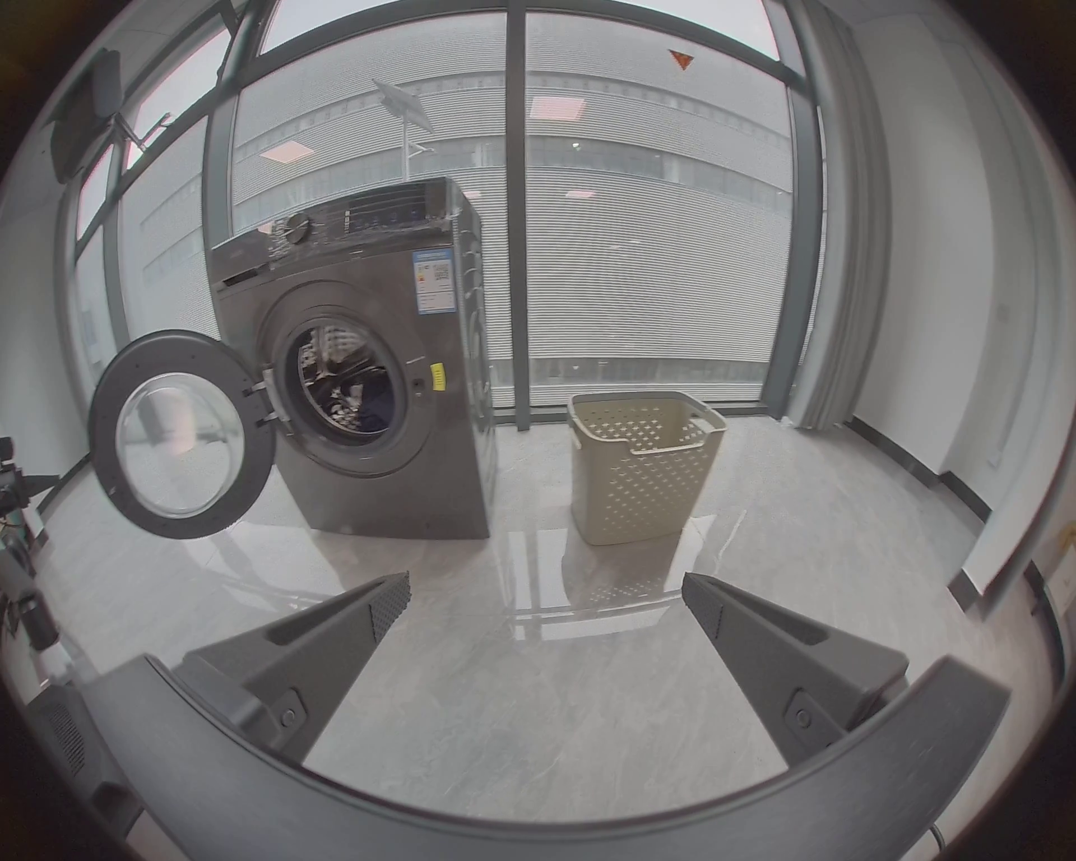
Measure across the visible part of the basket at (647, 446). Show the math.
Real span ≈ 42.2 cm
Endpoints: (646, 391), (651, 539)
Span in pixels = √((651 − 646)² + (539 − 391)²) = 148 px
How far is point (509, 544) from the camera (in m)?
0.770
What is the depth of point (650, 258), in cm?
108.6
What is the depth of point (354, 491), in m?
0.666
